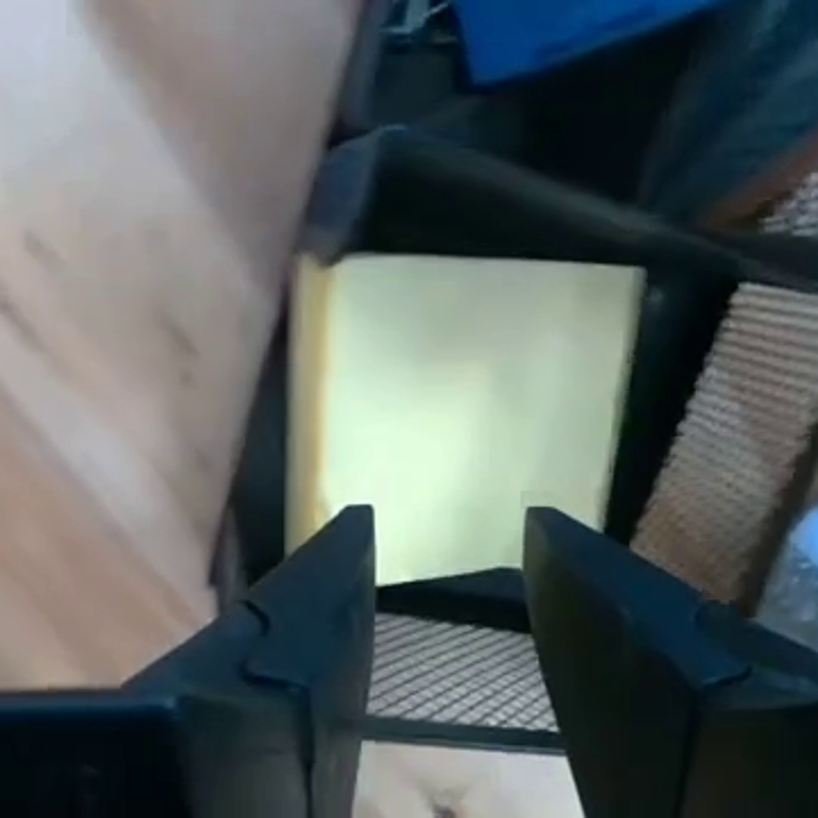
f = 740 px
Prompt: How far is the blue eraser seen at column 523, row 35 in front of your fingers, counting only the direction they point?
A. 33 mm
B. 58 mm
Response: B

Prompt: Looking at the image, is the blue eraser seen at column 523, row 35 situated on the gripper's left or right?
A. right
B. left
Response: A

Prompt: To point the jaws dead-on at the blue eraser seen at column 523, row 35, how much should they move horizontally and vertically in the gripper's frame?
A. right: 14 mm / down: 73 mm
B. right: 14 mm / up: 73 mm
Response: B

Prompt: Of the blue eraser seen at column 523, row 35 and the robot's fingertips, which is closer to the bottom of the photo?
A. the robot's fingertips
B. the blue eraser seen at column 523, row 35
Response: A

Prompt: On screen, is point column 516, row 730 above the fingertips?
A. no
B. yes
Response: A

